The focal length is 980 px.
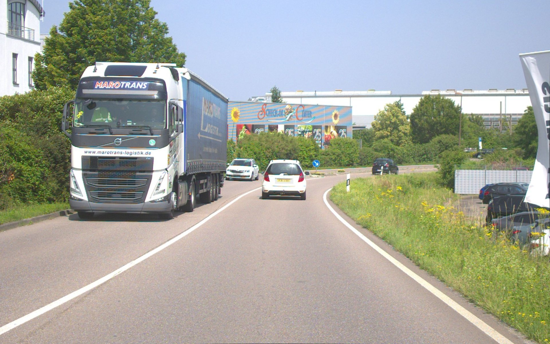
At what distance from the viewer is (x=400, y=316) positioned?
376 inches

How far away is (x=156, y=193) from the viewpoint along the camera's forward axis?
2396 centimetres

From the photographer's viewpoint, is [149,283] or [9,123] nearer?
[149,283]

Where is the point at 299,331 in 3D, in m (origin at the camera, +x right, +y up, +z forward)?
(0.23, -1.43, 8.72)

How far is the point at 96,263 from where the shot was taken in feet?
46.9

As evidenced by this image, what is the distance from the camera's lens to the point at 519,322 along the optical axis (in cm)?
886

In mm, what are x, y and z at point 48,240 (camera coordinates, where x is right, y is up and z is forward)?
(-4282, -1350, 18689)

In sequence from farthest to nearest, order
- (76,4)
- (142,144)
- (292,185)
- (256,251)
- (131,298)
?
1. (76,4)
2. (292,185)
3. (142,144)
4. (256,251)
5. (131,298)

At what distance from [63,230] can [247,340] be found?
13.3 metres

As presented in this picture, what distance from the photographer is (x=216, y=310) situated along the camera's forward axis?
9948 millimetres

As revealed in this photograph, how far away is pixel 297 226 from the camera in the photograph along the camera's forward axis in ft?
74.2

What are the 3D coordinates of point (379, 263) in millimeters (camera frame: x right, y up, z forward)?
(1596, -1401, 14668)

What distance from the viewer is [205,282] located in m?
12.2

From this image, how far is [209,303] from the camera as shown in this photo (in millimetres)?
10363

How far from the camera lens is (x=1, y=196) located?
22.6m

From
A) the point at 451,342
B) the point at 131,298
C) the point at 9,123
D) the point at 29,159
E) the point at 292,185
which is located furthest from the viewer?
the point at 292,185

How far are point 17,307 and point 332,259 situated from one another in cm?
614

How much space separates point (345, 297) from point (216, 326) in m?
2.43

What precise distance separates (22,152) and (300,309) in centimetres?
1766

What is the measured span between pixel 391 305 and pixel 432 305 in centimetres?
46

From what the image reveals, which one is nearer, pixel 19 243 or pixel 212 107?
pixel 19 243

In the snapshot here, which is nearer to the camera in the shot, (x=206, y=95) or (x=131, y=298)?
(x=131, y=298)

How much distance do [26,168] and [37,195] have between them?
2.71 feet
